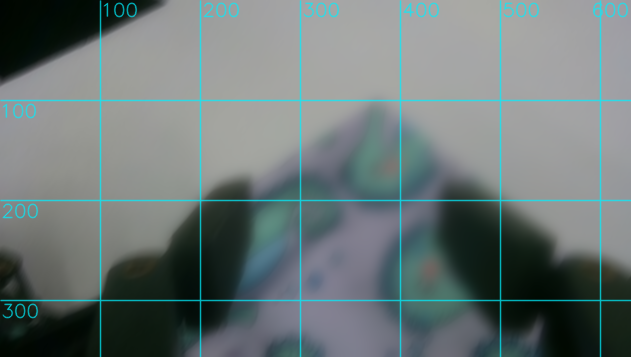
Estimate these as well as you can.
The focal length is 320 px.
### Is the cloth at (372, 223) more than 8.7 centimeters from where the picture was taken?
yes

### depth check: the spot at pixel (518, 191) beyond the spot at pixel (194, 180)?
no

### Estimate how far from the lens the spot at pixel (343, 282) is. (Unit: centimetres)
Somewhere near 17.4 centimeters.

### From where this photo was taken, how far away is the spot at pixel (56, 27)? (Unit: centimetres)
The spot at pixel (56, 27) sits about 35.7 centimeters away.

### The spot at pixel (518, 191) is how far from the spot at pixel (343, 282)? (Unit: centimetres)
11.1 centimeters

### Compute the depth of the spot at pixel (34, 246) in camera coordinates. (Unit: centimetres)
Roughly 22.2 centimeters.

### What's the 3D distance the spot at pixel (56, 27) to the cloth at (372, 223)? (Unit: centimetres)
Estimated: 41.1 centimeters.

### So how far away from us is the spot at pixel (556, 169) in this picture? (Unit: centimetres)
Looks like 18.3 centimeters.

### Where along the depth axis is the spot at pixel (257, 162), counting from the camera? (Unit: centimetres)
22.5 centimeters from the camera.

